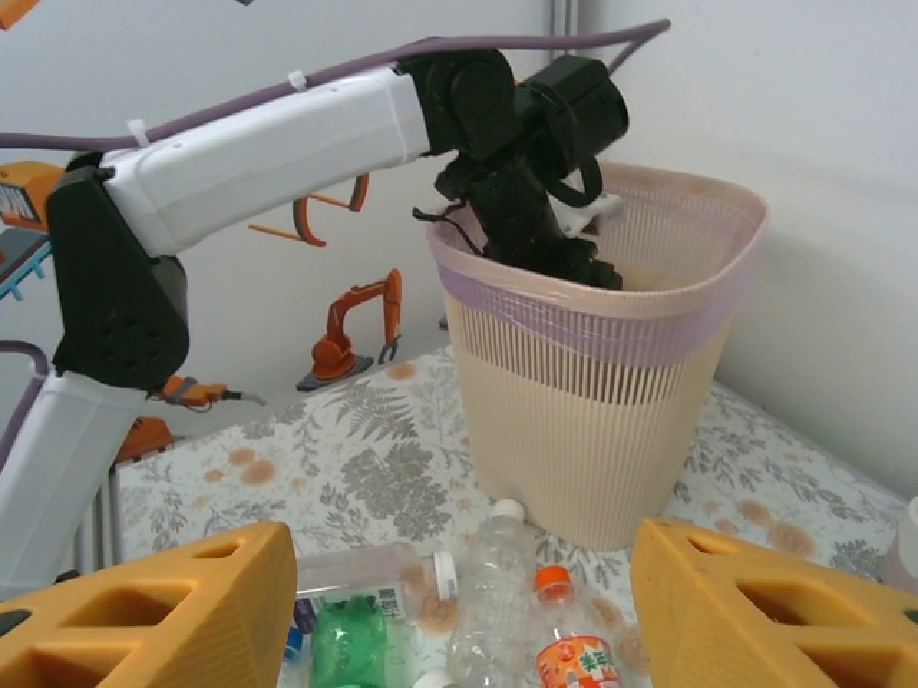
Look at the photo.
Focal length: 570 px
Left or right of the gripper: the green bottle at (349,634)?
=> left
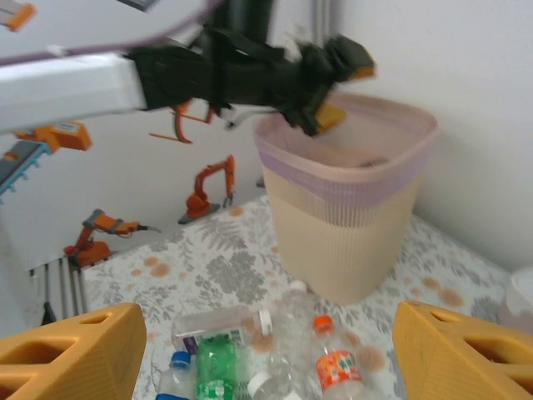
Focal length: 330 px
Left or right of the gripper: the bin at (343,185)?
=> right
